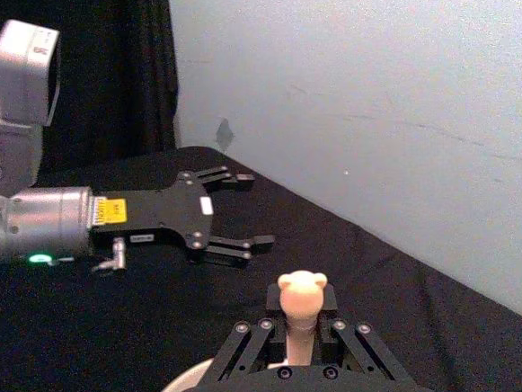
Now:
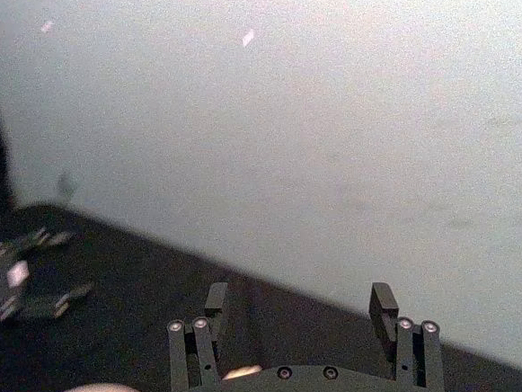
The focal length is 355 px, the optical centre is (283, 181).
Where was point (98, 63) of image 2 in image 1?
[279, 6]
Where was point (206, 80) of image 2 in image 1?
[410, 22]
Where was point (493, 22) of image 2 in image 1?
out of view
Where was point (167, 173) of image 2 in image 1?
[334, 133]
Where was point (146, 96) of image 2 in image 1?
[328, 43]
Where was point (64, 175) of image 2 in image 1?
[221, 126]
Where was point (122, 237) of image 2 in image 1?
[272, 196]
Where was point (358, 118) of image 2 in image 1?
out of view
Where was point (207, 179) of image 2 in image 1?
[384, 144]
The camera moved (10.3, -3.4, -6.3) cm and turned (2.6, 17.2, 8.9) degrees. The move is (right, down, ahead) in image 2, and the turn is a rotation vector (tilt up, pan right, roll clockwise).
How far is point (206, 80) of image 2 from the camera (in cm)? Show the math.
Same point in image 1: (410, 22)
Lens distortion: small
Corrected for the turn = (410, 22) rotated by (-2.6, -17.2, -8.9) degrees = (275, 40)
Shift in x = 275 - 206 = 69 px
Pixels from centre = 275 - 283 = -8 px
Depth = (focal length · move right - pixels from centre · move ahead) / shift = (355 · 10.3 - (-8) · (-6.3)) / 69 = (3656.5 - 50.4) / 69 = 3606.1 / 69 = 52.3 cm
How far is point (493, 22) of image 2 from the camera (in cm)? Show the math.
Same point in image 1: out of view, so can't triangulate
Depth ≈ 33.7 cm
